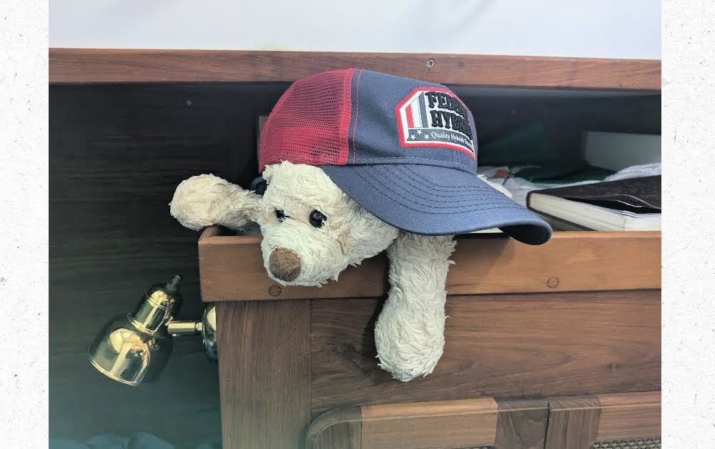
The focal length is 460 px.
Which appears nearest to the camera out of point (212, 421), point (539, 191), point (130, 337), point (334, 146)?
point (334, 146)

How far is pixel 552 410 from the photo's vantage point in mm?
530

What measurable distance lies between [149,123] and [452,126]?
53cm

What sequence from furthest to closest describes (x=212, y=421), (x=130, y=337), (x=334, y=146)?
(x=212, y=421) → (x=130, y=337) → (x=334, y=146)

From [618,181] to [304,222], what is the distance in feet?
1.64

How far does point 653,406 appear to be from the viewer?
1.80 feet

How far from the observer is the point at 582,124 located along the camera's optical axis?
0.93 m

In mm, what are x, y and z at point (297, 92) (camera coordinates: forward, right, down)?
(454, -59, -129)

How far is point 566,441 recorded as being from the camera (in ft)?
1.76

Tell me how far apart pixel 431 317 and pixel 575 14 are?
1.66 feet

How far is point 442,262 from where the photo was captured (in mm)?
464

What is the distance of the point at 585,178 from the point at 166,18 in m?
0.66

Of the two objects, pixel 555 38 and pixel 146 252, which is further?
pixel 146 252

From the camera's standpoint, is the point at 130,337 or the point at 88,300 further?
the point at 88,300

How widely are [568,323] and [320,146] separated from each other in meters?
0.35

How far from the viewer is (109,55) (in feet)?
1.60

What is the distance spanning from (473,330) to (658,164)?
452 millimetres

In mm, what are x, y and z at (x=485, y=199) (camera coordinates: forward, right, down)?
(426, 117, -23)

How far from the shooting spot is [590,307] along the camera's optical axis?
530mm

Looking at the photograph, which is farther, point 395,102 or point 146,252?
point 146,252

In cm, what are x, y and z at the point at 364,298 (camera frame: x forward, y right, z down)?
(49, 1, 8)

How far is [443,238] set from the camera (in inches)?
18.0

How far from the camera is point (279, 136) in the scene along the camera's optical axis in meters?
0.45
